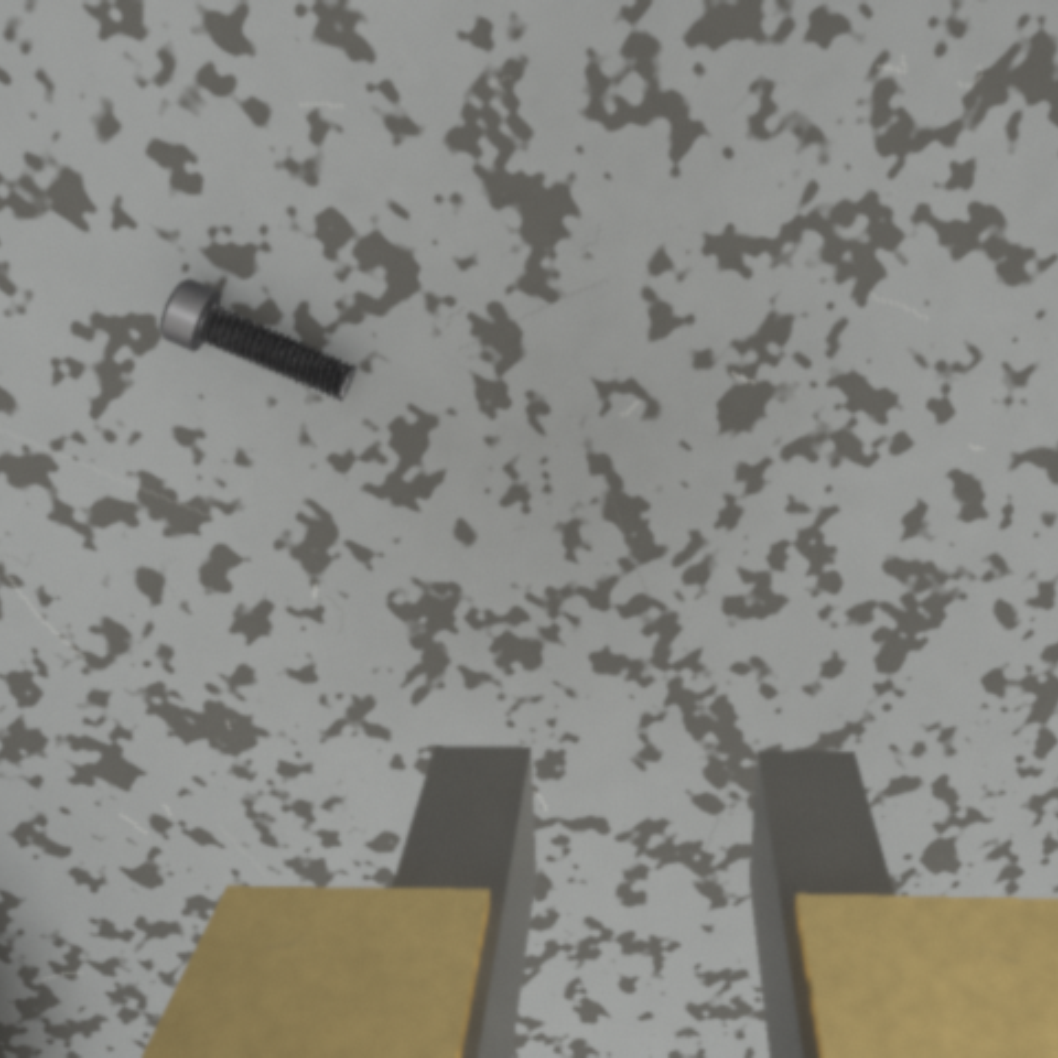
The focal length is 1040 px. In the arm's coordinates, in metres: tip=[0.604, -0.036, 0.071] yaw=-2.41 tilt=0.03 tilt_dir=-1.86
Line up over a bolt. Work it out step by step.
Bolt: pixel (230, 331)
Where the gripper would land: (629, 390)
Offset right in the picture ≈ -0.075 m
Offset up in the picture ≈ 0.014 m
Picture right, in the arm's axes = (cos(yaw), sin(yaw)) = (cos(-2.41), sin(-2.41)) = (-0.744, -0.668)
Picture up, in the arm's axes = (-sin(yaw), cos(yaw)) = (0.668, -0.744)
Move = offset right × picture right + offset up × picture up = -0.075 × (-0.744, -0.668) + 0.014 × (0.668, -0.744) = (0.065, 0.040) m
New position = tip + move = (0.604, -0.036) + (0.065, 0.040) = (0.669, 0.004) m
Distance to move = √(0.065² + 0.040²) = 0.076 m
Lined up to begin with (within 0.02 m)? 0.076 ≥ 0.02, so no
